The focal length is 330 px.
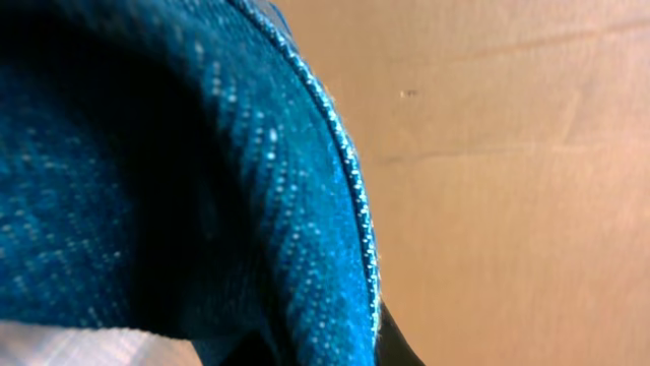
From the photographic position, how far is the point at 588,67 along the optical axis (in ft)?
1.20

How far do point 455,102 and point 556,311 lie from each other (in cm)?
44.6

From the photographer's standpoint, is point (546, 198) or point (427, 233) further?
point (427, 233)

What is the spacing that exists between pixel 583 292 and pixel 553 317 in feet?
0.27

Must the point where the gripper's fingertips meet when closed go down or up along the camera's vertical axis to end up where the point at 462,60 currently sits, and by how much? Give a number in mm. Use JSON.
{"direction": "up", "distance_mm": 182}

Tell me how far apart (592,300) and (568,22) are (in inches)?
18.35

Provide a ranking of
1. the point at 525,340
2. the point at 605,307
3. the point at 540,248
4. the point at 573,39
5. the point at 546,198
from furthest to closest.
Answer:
1. the point at 525,340
2. the point at 605,307
3. the point at 540,248
4. the point at 546,198
5. the point at 573,39

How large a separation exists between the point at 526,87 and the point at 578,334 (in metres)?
0.50

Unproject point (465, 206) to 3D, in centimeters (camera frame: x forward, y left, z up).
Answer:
(51.1, -21.7, -3.6)

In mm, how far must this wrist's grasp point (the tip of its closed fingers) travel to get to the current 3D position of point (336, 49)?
391

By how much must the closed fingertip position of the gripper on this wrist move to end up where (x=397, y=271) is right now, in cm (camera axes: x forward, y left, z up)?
(53.1, -13.7, -13.4)

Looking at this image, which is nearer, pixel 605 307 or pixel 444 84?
pixel 444 84

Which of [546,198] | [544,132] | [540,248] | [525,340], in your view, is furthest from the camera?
[525,340]

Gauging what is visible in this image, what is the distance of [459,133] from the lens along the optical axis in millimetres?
448

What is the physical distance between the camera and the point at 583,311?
572 mm

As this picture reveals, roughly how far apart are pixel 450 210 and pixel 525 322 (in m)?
0.30

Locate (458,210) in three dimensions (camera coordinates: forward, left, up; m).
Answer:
(0.519, -0.209, -0.043)

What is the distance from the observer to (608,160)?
16.47 inches

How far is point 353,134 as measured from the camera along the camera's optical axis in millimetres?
489

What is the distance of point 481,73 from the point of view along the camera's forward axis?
0.40m

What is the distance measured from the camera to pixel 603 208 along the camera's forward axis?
18.02 inches

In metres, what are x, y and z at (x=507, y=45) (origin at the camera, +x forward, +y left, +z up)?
(0.373, -0.207, 0.158)

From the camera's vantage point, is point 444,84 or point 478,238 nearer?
point 444,84

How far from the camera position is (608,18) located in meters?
0.34

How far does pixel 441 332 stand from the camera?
2.283 feet

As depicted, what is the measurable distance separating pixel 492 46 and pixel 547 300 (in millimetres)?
462
